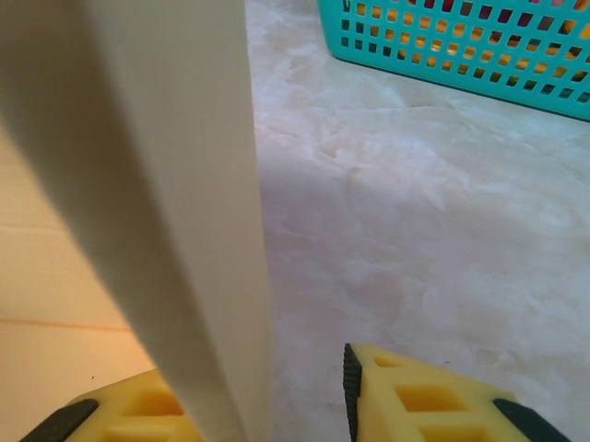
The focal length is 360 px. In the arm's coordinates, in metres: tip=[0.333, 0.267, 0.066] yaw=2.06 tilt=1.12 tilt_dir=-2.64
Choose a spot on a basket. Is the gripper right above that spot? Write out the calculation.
Basket: at (517, 51)
Going straight down, the gripper lands at: (300, 408)
Gap right in the picture ≈ 0.133 m
Gap up in the picture ≈ 0.185 m
Picture right, in the arm's axes = (cos(yaw), sin(yaw)) = (cos(2.06), sin(2.06)) = (-0.470, 0.883)
Picture up, in the arm's axes = (-sin(yaw), cos(yaw)) = (-0.883, -0.470)
Move = gap right × picture right + gap up × picture up = 0.133 × (-0.470, 0.883) + 0.185 × (-0.883, -0.470) = (-0.226, 0.030) m
New position = tip + move = (0.333, 0.267) + (-0.226, 0.030) = (0.107, 0.297) m
Length of the move = √((-0.226)² + 0.030²) = 0.228 m
Lined up (within 0.02 m)? 0.228 ≥ 0.02, so no
